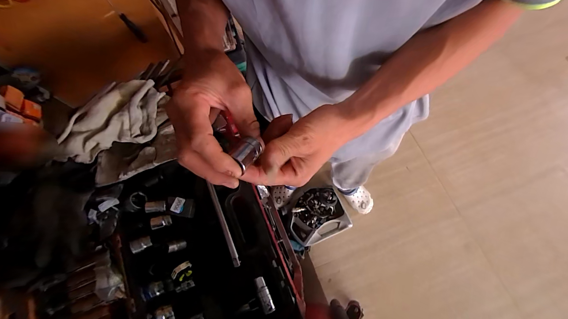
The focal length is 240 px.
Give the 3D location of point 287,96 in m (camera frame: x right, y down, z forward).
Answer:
(0.007, -0.108, 0.408)

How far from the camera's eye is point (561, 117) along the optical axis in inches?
55.37

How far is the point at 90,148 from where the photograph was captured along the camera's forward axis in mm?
503

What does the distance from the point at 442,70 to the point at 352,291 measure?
1149mm

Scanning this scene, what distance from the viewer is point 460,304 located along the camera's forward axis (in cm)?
114.8

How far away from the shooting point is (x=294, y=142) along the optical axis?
0.224 m

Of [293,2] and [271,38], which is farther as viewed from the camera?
[271,38]

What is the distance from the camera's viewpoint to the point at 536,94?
1.529 meters

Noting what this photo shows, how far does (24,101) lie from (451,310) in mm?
1841

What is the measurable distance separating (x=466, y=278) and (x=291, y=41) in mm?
1464

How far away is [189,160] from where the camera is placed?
214mm

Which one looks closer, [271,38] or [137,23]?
[271,38]

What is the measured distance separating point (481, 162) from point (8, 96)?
81.23 inches

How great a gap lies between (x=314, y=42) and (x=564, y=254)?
1819 millimetres

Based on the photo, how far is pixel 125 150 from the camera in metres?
0.530

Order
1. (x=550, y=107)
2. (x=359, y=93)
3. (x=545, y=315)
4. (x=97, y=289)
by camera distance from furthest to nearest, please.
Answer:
1. (x=550, y=107)
2. (x=545, y=315)
3. (x=97, y=289)
4. (x=359, y=93)

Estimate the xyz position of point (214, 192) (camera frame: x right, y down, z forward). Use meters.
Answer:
(-0.147, 0.071, 0.509)

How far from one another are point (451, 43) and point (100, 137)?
61.1 cm

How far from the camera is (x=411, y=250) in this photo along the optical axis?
1215 mm

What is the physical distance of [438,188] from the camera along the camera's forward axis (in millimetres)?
1284

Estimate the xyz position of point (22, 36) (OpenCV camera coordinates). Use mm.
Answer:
(-740, -349, 680)

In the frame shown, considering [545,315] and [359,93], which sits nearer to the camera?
[359,93]

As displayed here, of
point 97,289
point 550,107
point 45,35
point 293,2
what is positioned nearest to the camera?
point 293,2
